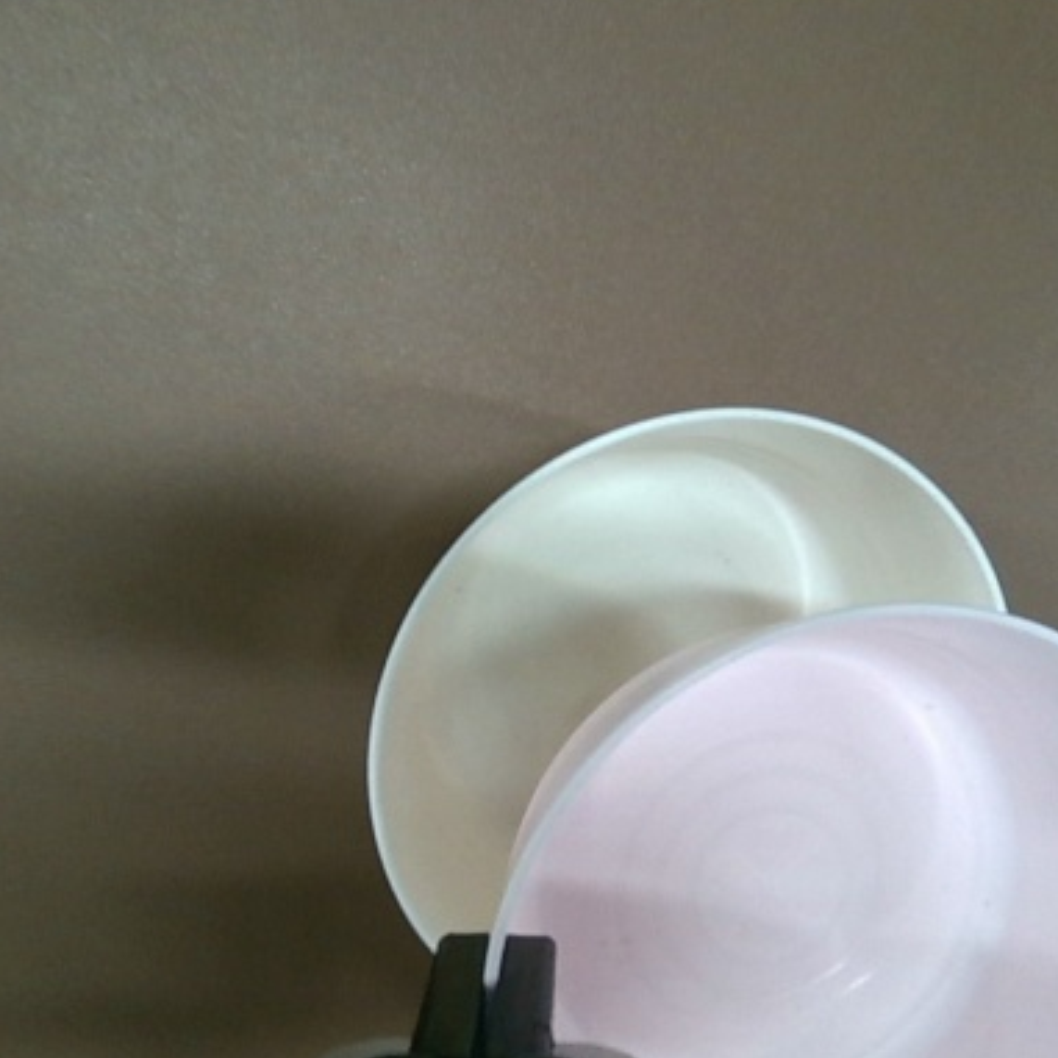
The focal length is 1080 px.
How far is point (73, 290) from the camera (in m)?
0.197
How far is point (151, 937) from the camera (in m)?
0.224
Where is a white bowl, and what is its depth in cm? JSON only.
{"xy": [678, 531], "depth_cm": 22.9}
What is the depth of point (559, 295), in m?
0.218
